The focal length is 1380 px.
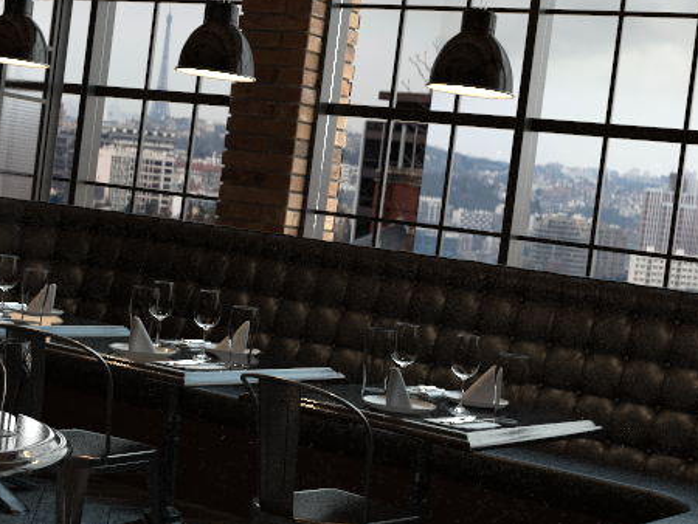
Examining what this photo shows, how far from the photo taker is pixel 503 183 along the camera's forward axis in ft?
21.5

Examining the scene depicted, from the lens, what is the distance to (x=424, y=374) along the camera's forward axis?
19.6 feet

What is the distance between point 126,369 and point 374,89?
278cm

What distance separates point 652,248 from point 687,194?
0.96 ft

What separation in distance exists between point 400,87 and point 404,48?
20 centimetres

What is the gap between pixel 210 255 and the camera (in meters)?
6.85

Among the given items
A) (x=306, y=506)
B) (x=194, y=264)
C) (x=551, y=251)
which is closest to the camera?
(x=306, y=506)

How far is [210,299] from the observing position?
5.01m

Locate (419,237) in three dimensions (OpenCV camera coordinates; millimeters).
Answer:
(351, -119, 6814)

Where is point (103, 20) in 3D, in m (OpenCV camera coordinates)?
(-1.41, -1.40, 8.18)

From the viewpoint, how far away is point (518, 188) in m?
6.42

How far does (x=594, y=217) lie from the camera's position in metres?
6.22

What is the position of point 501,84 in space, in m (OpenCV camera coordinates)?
(0.48, -0.56, 4.32)

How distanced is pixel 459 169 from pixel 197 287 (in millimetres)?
1410

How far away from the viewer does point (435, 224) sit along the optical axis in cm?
677

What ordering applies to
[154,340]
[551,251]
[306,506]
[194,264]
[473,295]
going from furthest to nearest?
[194,264], [551,251], [473,295], [154,340], [306,506]

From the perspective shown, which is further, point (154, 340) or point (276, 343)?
point (276, 343)

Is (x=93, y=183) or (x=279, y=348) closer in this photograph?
(x=279, y=348)

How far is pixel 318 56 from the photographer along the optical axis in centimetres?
713

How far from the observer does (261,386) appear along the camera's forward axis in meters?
3.99

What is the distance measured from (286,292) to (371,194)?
0.79 m

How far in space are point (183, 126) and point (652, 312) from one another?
333 cm

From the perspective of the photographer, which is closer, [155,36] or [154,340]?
[154,340]
